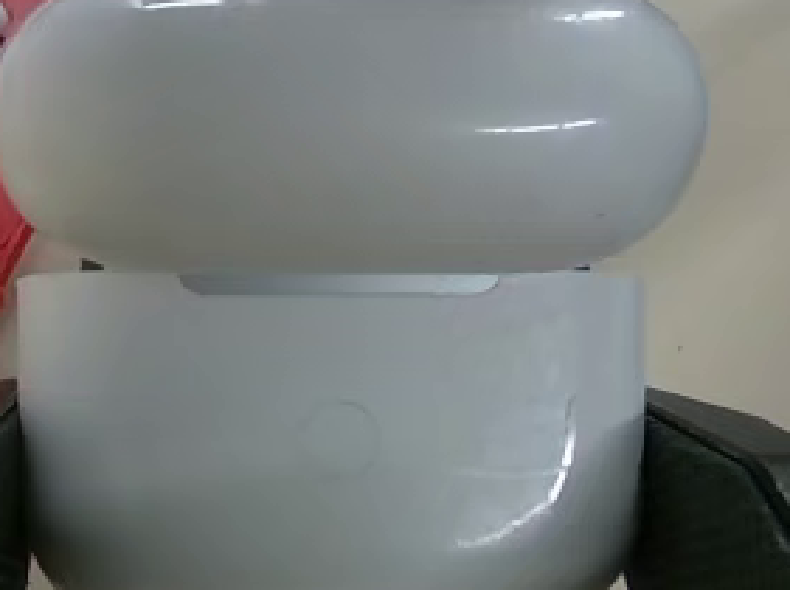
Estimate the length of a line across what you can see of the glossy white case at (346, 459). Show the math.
Physical size ≈ 4.9 cm
Edges: (29, 459), (636, 459)
Size in the image = 636 − 29 = 607 px
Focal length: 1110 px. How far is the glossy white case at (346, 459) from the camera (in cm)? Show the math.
Distance from the camera = focal length × physical size / size in the image = 1110 × 4.9 / 607 = 9.0 cm
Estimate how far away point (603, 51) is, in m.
0.08
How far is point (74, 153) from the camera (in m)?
0.08
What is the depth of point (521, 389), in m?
0.09
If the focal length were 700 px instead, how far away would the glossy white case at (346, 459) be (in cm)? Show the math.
Distance from the camera = focal length × physical size / size in the image = 700 × 4.9 / 607 = 5.7 cm
